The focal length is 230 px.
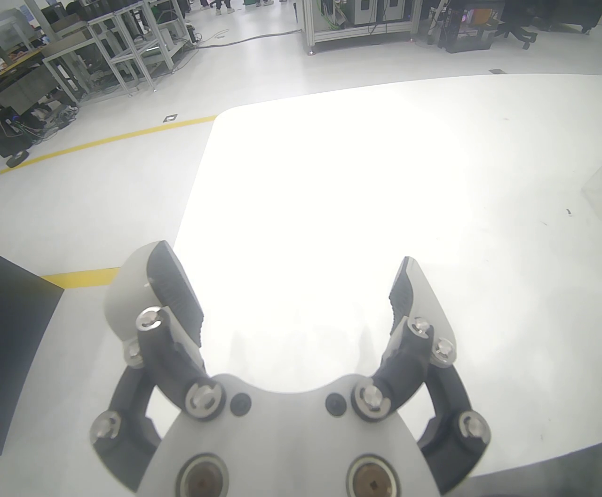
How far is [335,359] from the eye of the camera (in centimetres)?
18.8

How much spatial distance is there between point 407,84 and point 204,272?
54.5cm

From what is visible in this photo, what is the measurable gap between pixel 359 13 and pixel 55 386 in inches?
152.23

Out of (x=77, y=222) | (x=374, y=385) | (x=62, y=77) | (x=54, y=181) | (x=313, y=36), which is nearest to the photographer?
(x=374, y=385)

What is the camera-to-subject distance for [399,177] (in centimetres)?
30.4

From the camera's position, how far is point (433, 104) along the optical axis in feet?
1.300

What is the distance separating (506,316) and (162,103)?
3.330m

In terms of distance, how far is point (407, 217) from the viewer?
26.5cm

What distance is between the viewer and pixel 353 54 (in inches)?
95.17

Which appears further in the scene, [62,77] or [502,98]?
[62,77]

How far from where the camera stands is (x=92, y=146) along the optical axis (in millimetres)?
2219

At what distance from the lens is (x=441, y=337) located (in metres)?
0.080

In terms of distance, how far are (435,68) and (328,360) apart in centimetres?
284.8

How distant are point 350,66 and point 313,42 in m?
0.677

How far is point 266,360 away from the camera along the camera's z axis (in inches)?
7.67

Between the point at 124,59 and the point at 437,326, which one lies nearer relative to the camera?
the point at 437,326

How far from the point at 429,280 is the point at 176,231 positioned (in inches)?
55.91

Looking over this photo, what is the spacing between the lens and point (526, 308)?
7.36 inches

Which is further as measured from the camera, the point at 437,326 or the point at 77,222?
the point at 77,222

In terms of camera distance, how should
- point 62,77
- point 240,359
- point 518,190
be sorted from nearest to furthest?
point 240,359 < point 518,190 < point 62,77

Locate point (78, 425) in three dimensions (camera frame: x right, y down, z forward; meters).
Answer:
(-0.911, 0.750, 0.855)

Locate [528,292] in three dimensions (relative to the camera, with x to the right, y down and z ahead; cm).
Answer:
(21.9, 4.1, 19.5)

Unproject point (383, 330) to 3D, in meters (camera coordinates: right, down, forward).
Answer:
(0.080, 0.072, 0.196)
